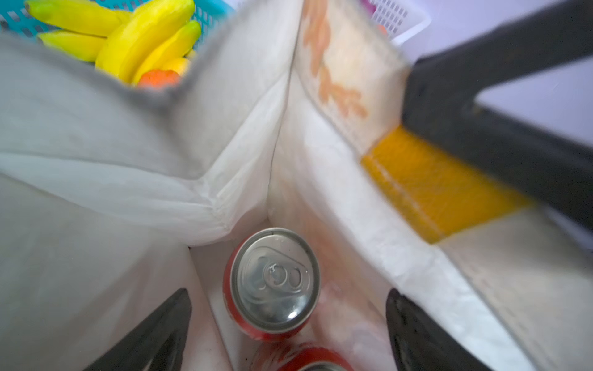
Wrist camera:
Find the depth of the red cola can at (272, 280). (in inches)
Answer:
Maybe 4.8 inches.
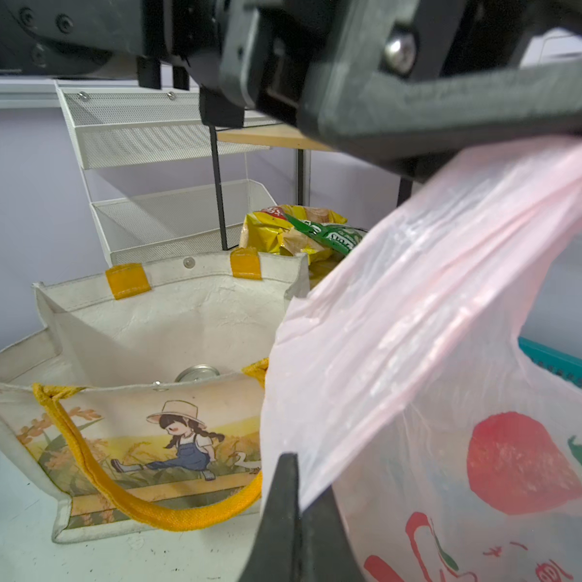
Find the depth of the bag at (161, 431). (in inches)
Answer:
Maybe 12.1 inches.
